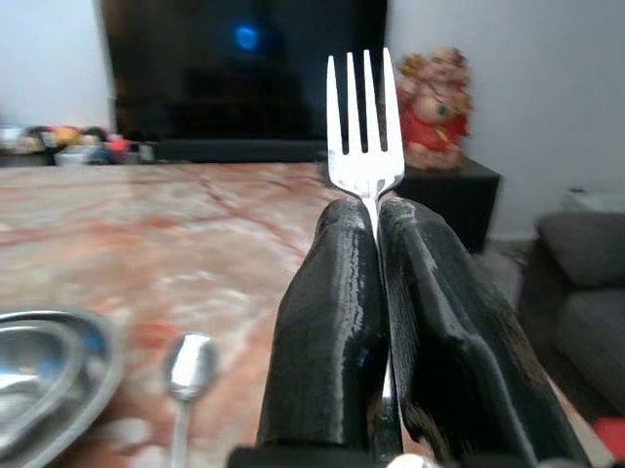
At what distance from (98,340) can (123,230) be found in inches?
12.46

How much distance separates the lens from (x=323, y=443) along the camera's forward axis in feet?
0.180

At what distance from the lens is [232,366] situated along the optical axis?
12.74 inches

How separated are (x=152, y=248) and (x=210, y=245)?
75 millimetres

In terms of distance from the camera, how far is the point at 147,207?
658 mm

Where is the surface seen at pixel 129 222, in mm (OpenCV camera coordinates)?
(-279, -14, 599)

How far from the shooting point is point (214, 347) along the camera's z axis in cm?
32.6

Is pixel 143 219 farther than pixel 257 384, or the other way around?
pixel 143 219

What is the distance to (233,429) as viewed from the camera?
0.886 ft

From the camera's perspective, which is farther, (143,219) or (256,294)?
(143,219)

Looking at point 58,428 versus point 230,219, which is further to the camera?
point 230,219

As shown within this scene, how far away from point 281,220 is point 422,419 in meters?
0.548

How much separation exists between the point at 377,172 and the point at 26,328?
306 mm

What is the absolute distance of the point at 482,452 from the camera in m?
0.060

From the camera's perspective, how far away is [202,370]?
301 millimetres

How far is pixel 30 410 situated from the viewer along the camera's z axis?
230 mm

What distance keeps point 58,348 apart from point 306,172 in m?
0.660

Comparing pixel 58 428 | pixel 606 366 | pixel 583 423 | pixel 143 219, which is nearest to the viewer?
pixel 58 428

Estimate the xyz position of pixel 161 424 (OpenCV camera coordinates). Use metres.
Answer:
(-0.105, 0.133, 0.273)

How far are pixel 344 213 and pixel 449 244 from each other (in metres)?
0.025

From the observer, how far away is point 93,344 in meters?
0.285

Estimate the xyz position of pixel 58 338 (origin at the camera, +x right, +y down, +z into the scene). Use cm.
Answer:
(-18.6, 7.8, 28.8)

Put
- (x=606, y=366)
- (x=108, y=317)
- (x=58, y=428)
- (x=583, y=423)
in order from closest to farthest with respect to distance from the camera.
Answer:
(x=58, y=428) → (x=583, y=423) → (x=108, y=317) → (x=606, y=366)
